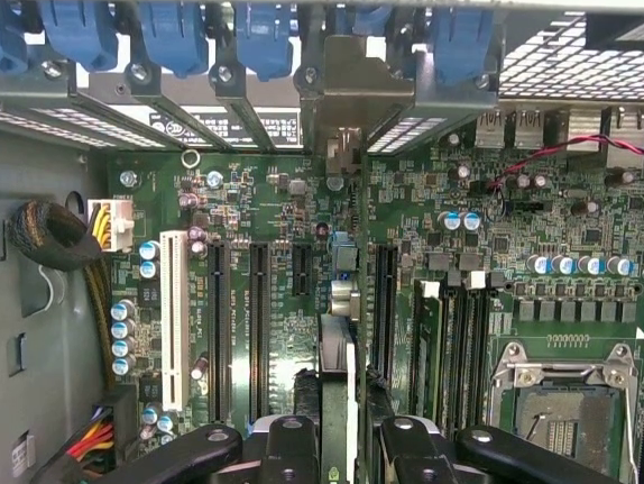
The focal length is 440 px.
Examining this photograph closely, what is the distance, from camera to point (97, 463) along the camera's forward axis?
0.192 metres

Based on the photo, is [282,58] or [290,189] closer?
[282,58]

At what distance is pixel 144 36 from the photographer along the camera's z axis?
0.090m

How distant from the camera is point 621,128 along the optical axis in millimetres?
188

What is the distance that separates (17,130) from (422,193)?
6.59 inches

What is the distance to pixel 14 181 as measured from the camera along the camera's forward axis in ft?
0.505

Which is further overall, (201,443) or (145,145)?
(145,145)

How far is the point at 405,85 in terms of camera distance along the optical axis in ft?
0.348

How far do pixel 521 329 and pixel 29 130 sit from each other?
22.9 cm

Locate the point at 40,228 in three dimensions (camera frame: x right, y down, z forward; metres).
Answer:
(-0.098, -0.005, 0.151)

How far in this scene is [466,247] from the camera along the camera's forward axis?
8.62 inches

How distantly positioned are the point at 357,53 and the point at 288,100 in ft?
0.075

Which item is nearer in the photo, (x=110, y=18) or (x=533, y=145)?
(x=110, y=18)

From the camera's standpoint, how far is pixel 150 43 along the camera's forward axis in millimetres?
91

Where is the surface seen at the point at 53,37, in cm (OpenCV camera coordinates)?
(-5.6, -4.2, 9.0)

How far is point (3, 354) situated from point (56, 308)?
0.111ft

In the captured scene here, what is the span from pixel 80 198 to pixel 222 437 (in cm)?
14.8

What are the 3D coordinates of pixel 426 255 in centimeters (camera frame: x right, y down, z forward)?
(5.2, 0.7, 21.9)

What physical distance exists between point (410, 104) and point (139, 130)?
99 millimetres

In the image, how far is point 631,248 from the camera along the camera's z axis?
222 mm

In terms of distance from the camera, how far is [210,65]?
102 millimetres
